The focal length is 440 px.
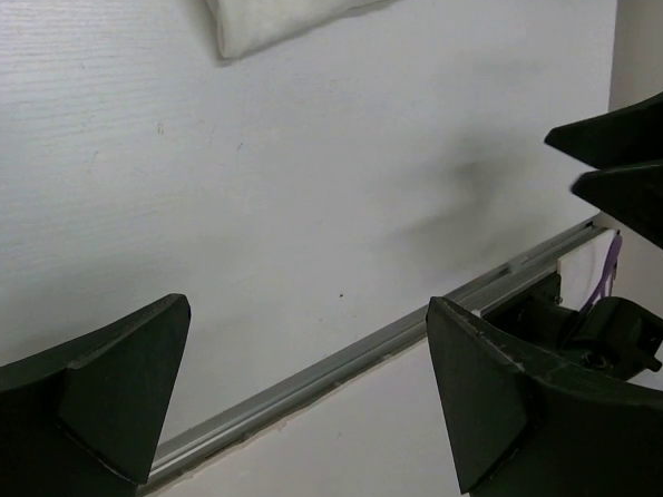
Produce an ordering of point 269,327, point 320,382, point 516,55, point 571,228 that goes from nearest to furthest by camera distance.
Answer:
point 269,327 → point 320,382 → point 516,55 → point 571,228

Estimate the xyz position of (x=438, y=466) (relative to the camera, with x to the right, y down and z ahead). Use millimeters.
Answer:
(126, 256, 509)

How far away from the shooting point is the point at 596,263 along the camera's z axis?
27.83 inches

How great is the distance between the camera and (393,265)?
0.404m

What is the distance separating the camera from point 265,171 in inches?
11.87

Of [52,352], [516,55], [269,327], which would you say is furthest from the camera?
[516,55]

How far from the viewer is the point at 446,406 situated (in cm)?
12.7

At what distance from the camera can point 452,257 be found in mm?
461

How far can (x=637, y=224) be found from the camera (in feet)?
0.888

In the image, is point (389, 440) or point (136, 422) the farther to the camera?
point (389, 440)

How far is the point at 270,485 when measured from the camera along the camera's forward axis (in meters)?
0.349

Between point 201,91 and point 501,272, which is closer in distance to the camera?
point 201,91

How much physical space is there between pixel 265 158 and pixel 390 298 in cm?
18.4

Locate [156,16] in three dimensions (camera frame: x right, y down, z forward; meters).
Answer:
(-0.097, -0.129, 0.240)

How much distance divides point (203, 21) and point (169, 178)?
9.5 cm

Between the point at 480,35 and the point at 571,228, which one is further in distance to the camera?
the point at 571,228

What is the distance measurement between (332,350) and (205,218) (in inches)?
6.47

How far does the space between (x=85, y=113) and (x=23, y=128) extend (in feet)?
0.097

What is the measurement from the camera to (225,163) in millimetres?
282

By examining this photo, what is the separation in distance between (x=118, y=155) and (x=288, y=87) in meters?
0.122

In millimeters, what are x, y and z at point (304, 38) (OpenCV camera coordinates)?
(-19, -145, 303)

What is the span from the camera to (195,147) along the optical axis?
10.54 inches
